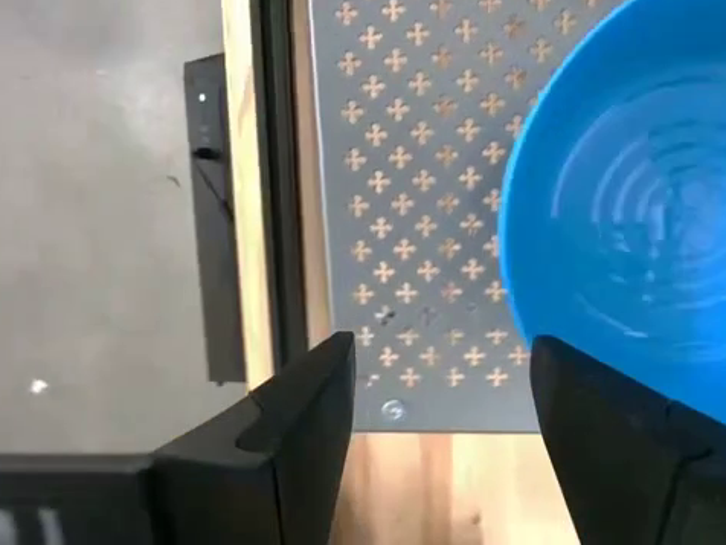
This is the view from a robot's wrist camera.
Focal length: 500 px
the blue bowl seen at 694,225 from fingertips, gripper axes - right 78 mm, up 18 mm and forward 50 mm
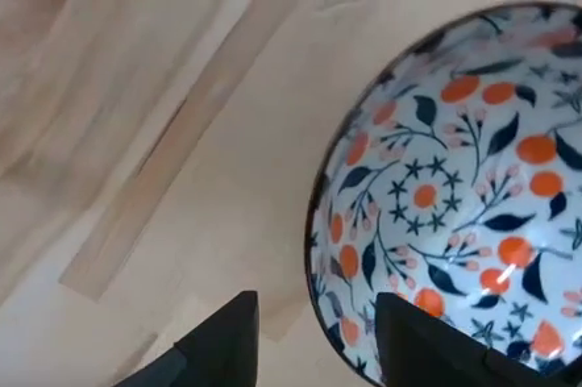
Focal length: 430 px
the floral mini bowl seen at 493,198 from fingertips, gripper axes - right 67 mm, up 16 mm and forward 58 mm
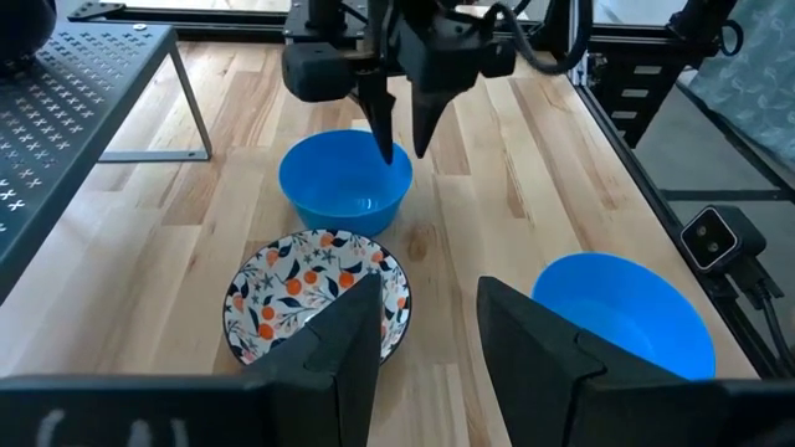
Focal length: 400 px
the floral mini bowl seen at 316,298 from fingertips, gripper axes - left 75 mm, down 102 mm and forward 176 mm
